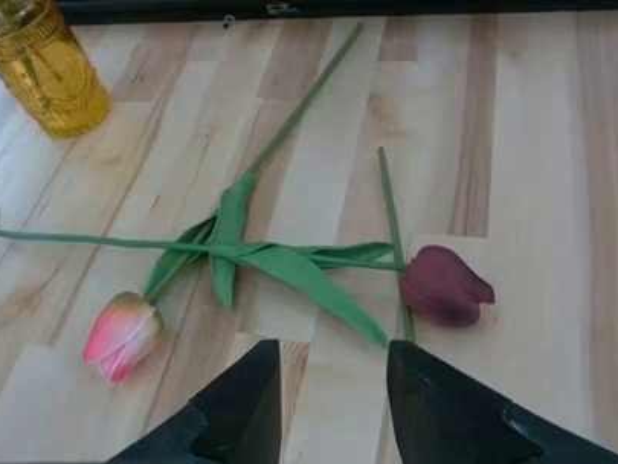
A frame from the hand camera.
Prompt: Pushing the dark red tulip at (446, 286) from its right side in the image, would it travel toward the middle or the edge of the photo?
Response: the middle

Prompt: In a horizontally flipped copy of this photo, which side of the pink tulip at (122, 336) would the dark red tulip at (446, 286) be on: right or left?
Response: left

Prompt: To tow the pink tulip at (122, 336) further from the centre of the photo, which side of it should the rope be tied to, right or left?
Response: left

